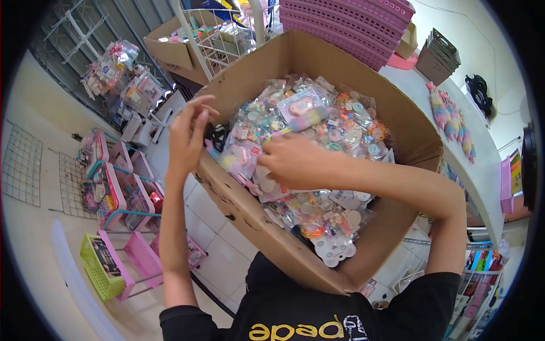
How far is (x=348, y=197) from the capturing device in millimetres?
314

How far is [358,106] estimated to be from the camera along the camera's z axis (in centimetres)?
32.1

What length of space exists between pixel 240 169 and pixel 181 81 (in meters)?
1.017

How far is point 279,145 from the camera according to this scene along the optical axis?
0.226m

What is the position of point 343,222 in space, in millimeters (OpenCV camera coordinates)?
(147, 111, 311)

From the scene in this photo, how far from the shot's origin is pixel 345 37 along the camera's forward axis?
0.240m

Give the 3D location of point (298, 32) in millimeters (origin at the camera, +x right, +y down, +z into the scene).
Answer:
(63, -285, 287)

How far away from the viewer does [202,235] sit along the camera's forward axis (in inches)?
48.47

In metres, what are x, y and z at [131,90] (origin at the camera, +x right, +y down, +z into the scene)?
(-0.917, -0.509, 0.812)

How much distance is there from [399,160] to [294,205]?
0.277 meters

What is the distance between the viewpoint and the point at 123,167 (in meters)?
1.012

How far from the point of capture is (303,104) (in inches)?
13.51

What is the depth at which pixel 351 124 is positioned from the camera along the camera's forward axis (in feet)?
1.048

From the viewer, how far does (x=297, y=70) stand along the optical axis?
40.2cm

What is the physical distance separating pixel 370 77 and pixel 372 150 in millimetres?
146
